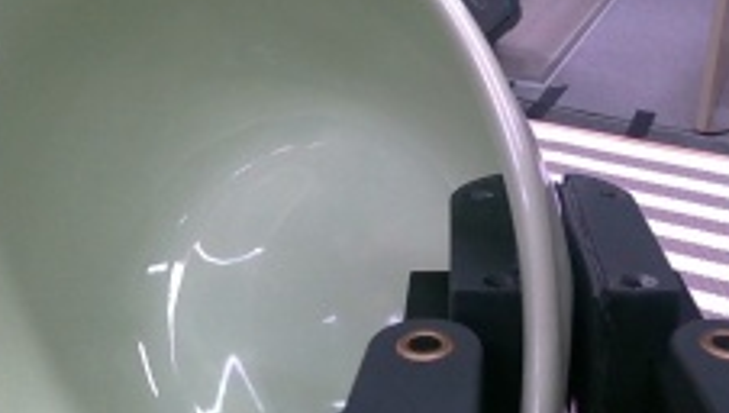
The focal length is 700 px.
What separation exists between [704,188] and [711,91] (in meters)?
1.29

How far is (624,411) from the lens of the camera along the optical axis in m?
0.07

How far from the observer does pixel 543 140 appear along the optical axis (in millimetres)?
429

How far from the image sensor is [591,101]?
1667mm

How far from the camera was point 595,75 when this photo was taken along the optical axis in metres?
1.76

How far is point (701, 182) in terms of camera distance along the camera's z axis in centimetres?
37.2

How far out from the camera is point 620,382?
7.2cm

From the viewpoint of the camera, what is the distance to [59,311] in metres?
0.18

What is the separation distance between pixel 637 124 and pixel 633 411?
5.293 feet

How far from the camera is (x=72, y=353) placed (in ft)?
0.60

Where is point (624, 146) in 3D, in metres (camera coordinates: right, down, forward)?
(0.159, -0.037, 0.410)

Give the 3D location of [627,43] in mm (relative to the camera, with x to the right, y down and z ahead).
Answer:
(741, -461, 1883)
